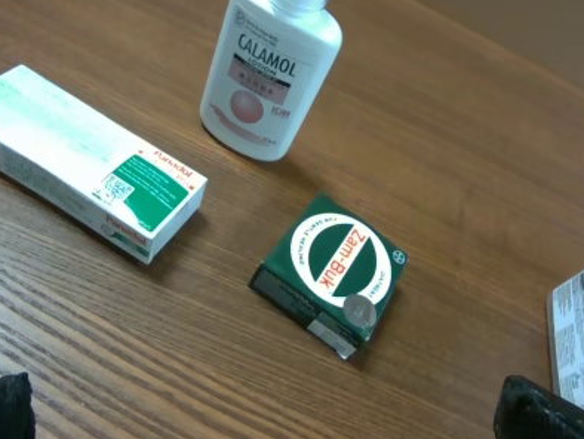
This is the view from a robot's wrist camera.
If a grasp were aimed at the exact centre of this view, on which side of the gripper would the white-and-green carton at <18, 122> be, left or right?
Left
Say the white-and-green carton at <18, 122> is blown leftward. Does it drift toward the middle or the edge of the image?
The edge
